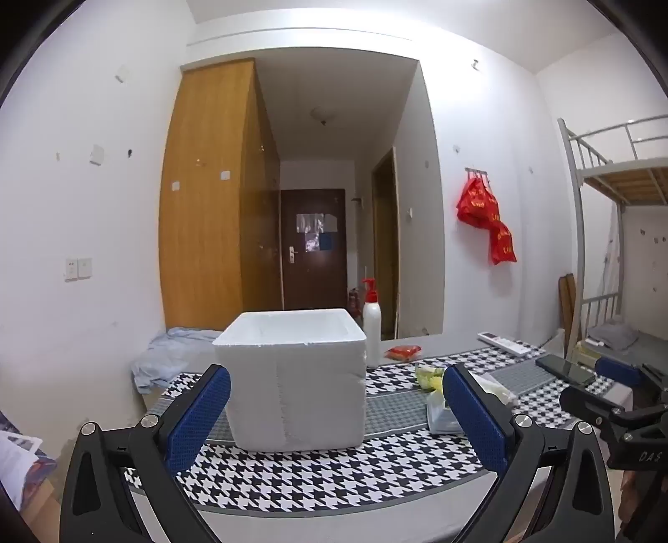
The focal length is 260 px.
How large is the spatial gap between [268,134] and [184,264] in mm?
1816

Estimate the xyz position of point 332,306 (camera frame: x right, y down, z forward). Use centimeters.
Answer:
(-5.8, 25.7, 414.8)

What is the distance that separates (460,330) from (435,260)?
505 millimetres

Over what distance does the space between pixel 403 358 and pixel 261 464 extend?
412 mm

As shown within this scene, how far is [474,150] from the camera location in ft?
4.726

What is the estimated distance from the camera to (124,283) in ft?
3.334

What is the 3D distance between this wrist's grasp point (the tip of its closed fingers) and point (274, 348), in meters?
0.157

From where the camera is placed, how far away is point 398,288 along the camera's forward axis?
2380 mm

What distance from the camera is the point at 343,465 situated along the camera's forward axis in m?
0.270

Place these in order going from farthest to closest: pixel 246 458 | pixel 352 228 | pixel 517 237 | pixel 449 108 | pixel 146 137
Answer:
pixel 352 228
pixel 517 237
pixel 449 108
pixel 146 137
pixel 246 458

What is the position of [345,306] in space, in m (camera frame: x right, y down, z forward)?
(0.151, 0.252, 4.175)

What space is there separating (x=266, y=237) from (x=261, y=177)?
0.633 metres

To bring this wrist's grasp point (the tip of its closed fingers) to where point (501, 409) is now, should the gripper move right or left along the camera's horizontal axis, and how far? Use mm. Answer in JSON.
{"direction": "right", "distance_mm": 59}

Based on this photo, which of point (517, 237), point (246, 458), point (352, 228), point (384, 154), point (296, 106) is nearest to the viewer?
point (246, 458)

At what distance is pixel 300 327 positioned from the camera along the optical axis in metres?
0.430

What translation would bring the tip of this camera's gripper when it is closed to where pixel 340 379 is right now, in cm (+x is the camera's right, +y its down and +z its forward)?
(0.6, 6.7, 15.5)

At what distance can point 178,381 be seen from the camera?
466 mm

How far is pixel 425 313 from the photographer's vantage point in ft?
6.039

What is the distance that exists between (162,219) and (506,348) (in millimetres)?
1884

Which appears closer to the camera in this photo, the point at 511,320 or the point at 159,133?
the point at 159,133

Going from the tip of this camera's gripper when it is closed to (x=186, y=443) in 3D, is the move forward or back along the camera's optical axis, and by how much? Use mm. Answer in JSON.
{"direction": "back", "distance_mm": 64}

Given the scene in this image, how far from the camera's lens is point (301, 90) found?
1.822 metres

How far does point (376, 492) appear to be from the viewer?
220mm

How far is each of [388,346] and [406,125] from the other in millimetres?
1975

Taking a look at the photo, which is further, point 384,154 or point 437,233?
point 384,154

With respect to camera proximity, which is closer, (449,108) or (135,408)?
(135,408)

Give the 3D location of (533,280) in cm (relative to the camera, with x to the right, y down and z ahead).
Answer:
(159.3, -8.4, 163.2)
